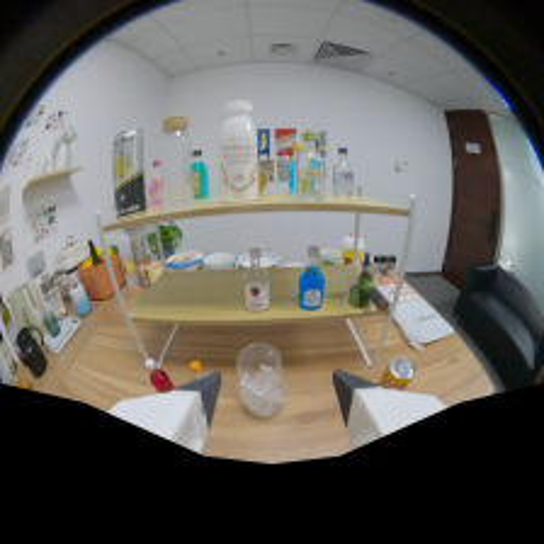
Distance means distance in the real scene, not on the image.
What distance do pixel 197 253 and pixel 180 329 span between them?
1.046 feet

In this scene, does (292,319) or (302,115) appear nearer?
(292,319)

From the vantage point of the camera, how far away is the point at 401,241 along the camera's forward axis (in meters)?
2.205

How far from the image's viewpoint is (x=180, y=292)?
15.65 inches

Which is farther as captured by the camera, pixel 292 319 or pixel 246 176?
pixel 292 319

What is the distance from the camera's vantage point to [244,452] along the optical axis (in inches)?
9.40

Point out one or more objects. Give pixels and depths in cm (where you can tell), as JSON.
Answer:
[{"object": "table", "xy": [304, 426], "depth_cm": 28.6}, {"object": "bottles", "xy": [312, 290], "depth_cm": 31.7}, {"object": "glass", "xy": [261, 380]}, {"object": "shelf", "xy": [244, 314], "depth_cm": 32.9}]

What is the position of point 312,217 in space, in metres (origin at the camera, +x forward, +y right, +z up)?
(2.074, 0.404, 0.569)

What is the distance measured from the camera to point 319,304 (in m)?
0.332

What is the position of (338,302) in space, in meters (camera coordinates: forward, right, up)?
(0.352, 0.115, -0.050)

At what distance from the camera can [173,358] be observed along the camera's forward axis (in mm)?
431

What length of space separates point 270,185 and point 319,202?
1845mm

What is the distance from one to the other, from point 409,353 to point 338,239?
6.222 ft

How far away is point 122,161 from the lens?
0.217 metres

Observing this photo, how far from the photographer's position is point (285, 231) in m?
2.130

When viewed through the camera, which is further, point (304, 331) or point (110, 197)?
point (110, 197)

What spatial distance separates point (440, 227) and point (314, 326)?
2.787 metres

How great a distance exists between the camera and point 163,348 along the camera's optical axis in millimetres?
454
